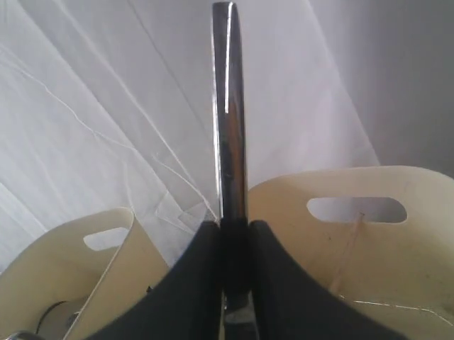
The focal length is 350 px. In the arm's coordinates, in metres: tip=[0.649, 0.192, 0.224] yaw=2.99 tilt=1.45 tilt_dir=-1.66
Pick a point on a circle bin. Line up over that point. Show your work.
Circle bin: at (398, 279)
Going straight down, the gripper lands at: (230, 253)
Error right in the picture ≈ 0.067 m
Error up in the picture ≈ 0.115 m (measured in the arm's xy plane; from this camera angle, the point appears below the landing spot)
Picture right, in the arm's axes = (cos(yaw), sin(yaw)) = (cos(2.99), sin(2.99)) = (-0.989, 0.151)
Picture up, in the arm's axes = (-sin(yaw), cos(yaw)) = (-0.151, -0.989)
Move = error right × picture right + error up × picture up = 0.067 × (-0.989, 0.151) + 0.115 × (-0.151, -0.989) = (-0.084, -0.104) m
Goal = tip + move = (0.649, 0.192) + (-0.084, -0.104) = (0.565, 0.088) m
Length of the move = √((-0.084)² + (-0.104)²) = 0.134 m
Lined up already (within 0.02 m)? 0.134 ≥ 0.02, so no
